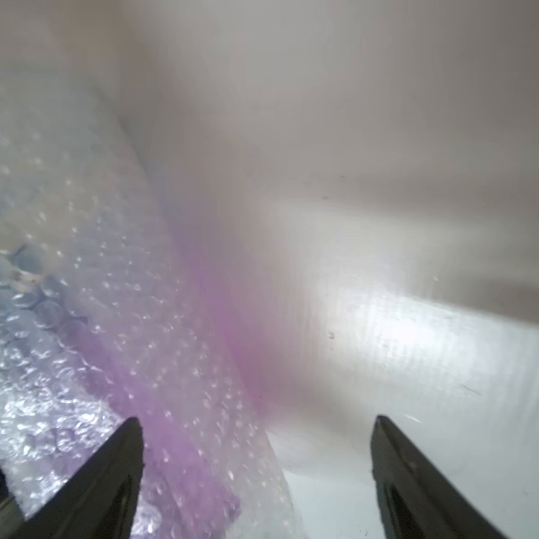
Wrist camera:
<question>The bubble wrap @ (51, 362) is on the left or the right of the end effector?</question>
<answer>left</answer>
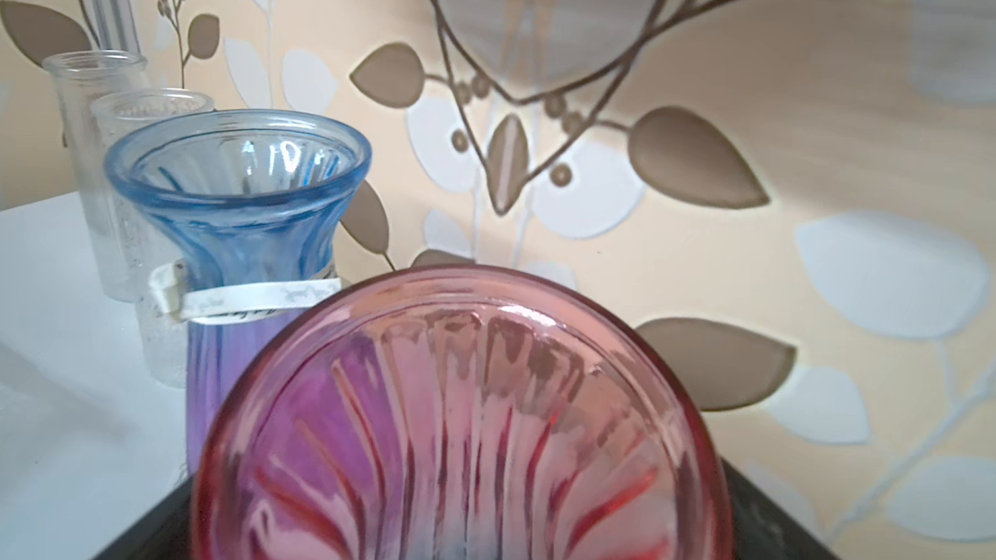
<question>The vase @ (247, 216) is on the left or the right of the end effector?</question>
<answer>left</answer>
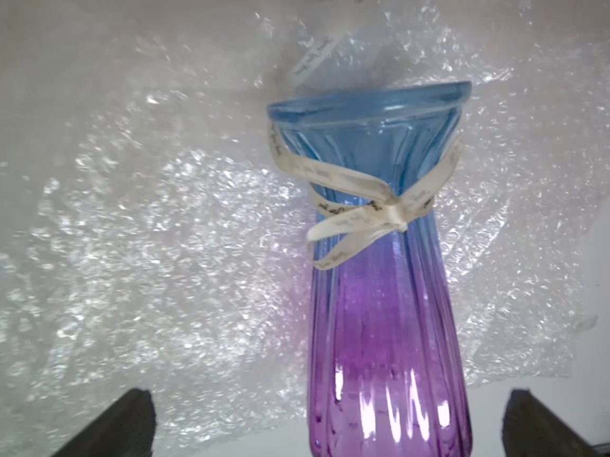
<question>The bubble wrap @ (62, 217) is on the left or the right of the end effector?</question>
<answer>left</answer>
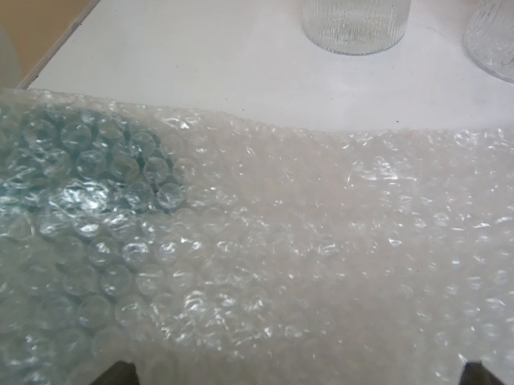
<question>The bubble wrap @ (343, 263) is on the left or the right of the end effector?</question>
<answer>right</answer>
